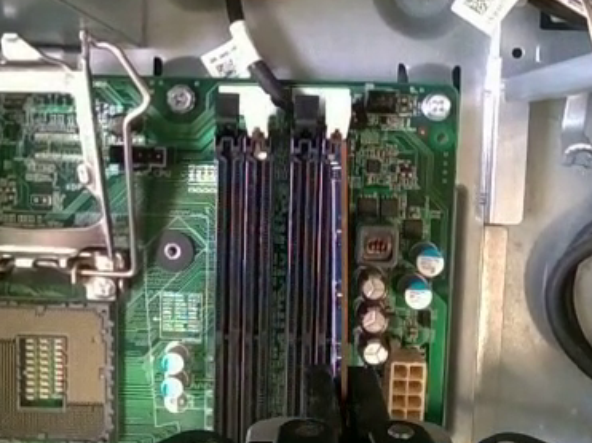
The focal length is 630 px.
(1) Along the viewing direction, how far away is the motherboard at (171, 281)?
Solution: 7.2 inches
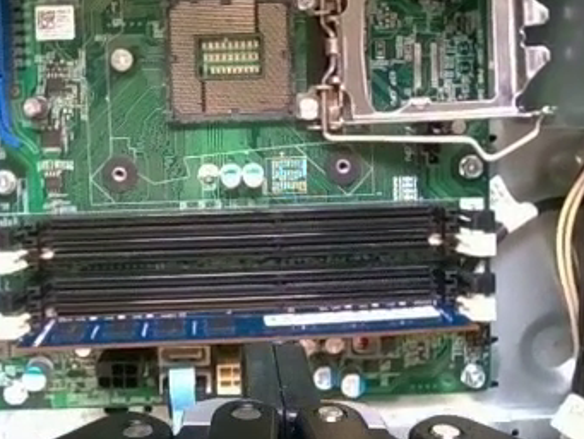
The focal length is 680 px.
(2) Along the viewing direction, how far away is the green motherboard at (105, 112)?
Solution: 8.6 inches
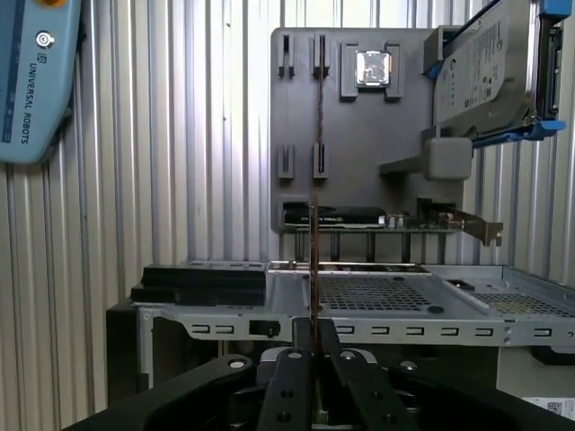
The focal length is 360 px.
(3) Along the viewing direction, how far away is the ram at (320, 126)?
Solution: 14.7 inches
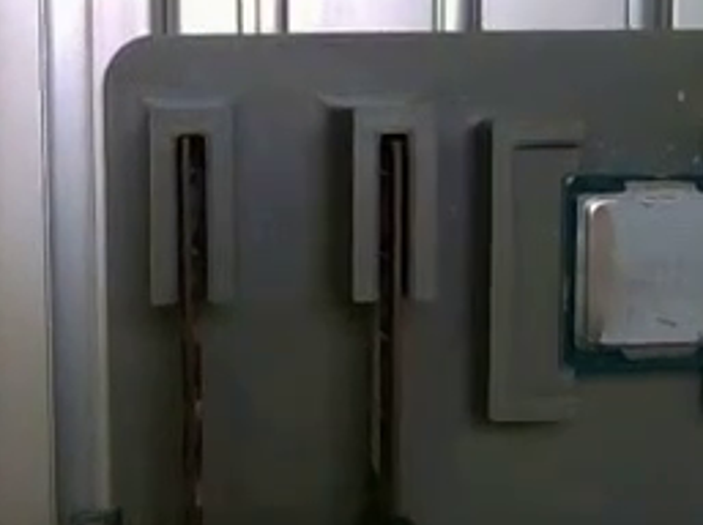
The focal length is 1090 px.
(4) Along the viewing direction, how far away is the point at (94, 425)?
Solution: 8.6 inches
